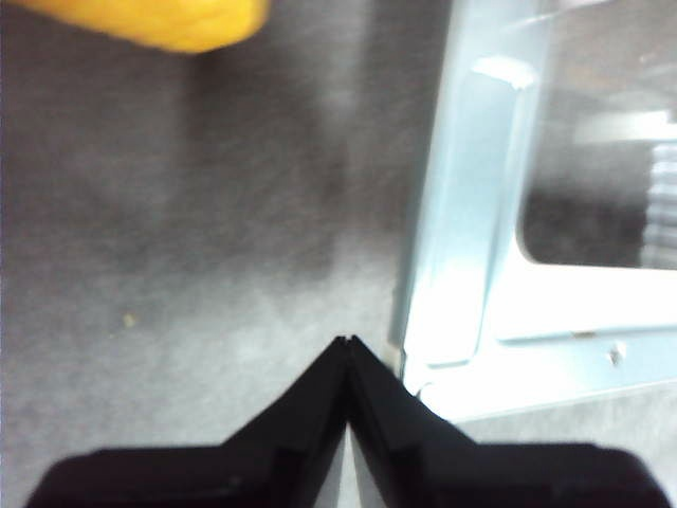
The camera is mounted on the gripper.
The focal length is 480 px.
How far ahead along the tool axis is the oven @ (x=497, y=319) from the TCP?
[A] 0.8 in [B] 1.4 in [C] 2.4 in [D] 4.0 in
A
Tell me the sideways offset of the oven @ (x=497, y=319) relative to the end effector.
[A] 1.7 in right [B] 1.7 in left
A
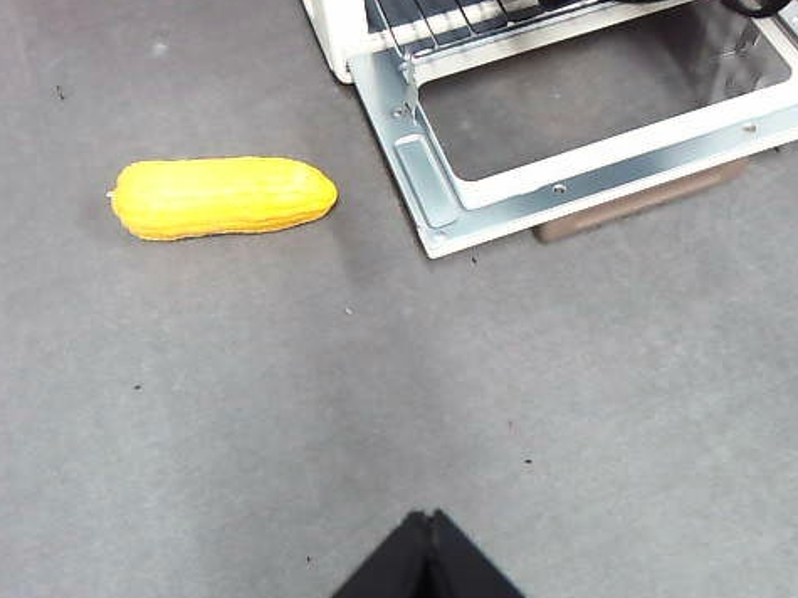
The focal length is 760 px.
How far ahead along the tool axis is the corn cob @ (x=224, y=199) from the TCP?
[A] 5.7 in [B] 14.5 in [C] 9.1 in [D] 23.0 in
B
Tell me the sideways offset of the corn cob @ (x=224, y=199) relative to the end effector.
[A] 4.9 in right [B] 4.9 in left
B
